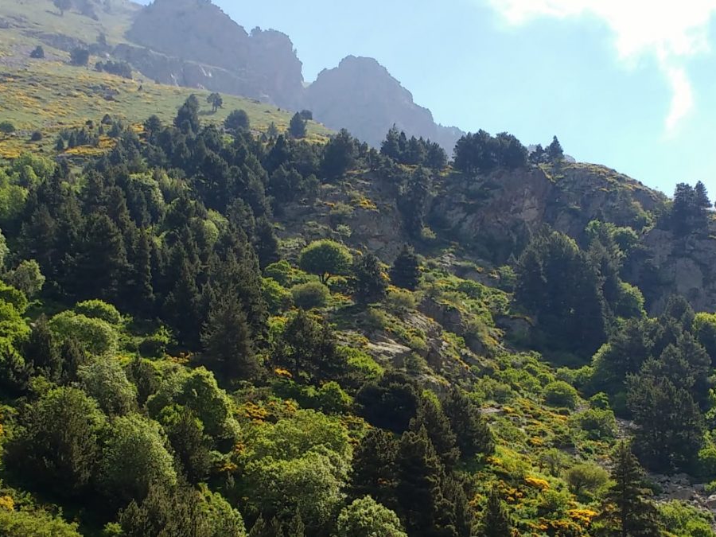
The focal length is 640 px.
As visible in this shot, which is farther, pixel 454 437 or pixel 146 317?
pixel 146 317

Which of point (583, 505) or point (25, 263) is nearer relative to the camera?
point (583, 505)

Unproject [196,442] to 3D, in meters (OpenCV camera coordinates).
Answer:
(-10.45, 11.31, 41.73)

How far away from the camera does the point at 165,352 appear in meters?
63.8

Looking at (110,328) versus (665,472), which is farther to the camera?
(665,472)

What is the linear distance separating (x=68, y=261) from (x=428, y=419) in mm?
43770

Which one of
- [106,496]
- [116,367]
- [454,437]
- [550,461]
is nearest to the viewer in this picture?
[106,496]

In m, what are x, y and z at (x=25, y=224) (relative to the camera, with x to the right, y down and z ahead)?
(-39.68, -5.22, 77.34)

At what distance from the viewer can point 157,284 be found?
75.5 m

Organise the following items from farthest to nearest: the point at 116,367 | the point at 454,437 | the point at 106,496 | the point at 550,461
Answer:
the point at 550,461 > the point at 454,437 > the point at 116,367 > the point at 106,496

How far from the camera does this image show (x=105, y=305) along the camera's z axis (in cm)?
6437

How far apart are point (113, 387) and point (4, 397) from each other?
7.32 m

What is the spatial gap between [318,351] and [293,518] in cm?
2996

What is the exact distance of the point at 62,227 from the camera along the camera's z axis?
75.8 metres

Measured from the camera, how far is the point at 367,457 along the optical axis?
4262cm

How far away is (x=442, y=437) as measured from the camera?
52472 mm

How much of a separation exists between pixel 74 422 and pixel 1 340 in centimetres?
1335

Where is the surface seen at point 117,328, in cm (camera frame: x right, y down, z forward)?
(-2379, 591, 6377)

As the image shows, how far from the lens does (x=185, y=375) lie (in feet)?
169

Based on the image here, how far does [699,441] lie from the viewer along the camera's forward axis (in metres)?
70.3

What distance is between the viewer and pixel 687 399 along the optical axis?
71.8 m

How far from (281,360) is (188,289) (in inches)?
558

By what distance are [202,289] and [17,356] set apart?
30024 mm
